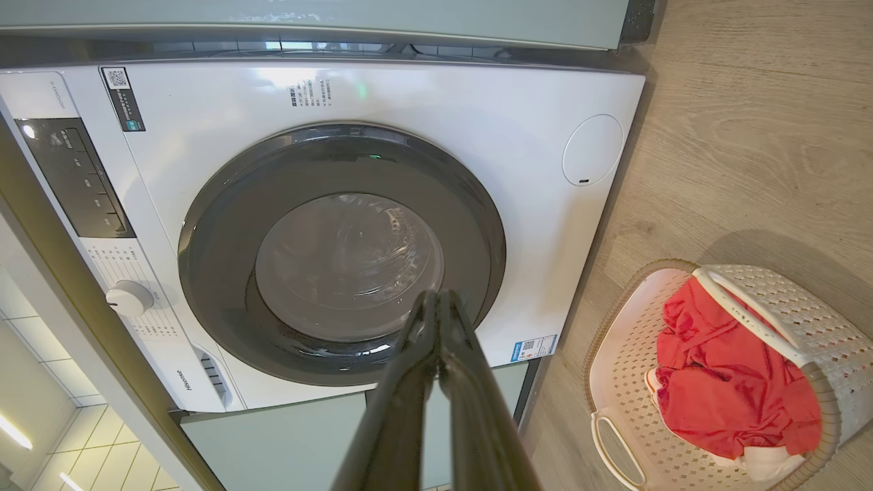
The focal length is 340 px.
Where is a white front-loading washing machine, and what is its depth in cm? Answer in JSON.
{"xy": [280, 191], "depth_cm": 43.6}
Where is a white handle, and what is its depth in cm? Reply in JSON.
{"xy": [717, 284], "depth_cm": 29.2}
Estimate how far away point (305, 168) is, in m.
0.421
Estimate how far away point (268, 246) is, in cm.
49.9
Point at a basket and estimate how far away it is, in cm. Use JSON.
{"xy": [614, 369], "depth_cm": 49.7}
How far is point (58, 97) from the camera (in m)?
0.360
